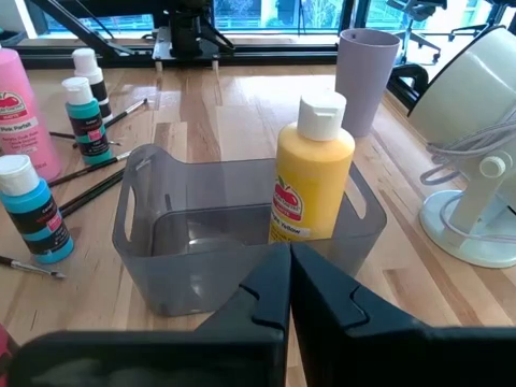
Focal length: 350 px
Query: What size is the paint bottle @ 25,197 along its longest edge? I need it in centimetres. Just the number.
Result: 10
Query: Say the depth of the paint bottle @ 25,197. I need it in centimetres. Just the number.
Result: 27
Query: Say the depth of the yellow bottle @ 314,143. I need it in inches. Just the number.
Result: 8
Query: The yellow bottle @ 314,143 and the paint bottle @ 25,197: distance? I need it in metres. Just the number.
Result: 0.22
